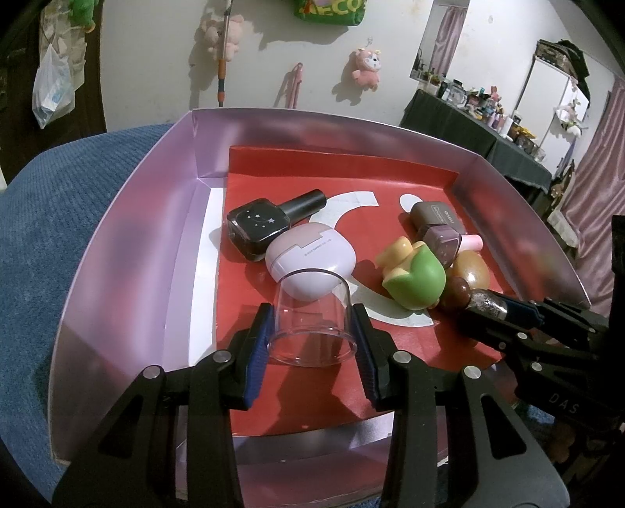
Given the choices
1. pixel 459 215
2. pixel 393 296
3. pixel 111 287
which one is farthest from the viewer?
pixel 459 215

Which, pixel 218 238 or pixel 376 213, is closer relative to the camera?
pixel 218 238

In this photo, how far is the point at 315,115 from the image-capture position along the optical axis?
178mm

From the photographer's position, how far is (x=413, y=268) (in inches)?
5.08

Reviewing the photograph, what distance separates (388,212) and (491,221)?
13.4 centimetres

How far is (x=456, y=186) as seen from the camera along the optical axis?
0.831ft

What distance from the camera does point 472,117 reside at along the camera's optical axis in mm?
1004

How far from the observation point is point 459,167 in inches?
9.24

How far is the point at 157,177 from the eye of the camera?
0.376ft

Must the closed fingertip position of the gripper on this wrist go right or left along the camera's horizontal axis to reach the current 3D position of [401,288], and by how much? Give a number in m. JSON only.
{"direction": "right", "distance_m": 0.053}

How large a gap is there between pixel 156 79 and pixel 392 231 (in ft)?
4.320

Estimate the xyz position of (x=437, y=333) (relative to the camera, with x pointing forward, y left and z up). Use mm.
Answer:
(137, -84, -55)

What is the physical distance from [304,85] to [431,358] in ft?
4.340

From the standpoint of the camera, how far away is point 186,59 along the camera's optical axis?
0.768m

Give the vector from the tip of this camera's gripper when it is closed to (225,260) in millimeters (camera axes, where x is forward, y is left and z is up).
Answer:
(17, 54, 28)

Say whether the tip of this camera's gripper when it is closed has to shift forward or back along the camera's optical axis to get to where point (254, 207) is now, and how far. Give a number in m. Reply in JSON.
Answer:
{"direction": "forward", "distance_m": 0.025}

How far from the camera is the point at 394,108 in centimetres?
126.5

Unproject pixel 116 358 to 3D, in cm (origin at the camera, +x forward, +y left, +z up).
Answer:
(6.2, 7.4, -4.1)

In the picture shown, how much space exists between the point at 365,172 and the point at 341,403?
0.200 m

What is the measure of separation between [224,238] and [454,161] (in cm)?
25.3

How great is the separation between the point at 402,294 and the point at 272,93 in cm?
126.7

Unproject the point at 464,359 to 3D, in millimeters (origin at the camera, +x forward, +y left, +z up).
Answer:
(126, -103, -74)

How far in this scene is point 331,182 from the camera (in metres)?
0.221

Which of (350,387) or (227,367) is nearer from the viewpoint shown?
(227,367)

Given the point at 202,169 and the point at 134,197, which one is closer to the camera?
the point at 134,197

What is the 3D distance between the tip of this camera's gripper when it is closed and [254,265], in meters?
0.047

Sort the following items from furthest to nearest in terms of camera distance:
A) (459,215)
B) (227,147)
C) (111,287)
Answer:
(459,215)
(227,147)
(111,287)
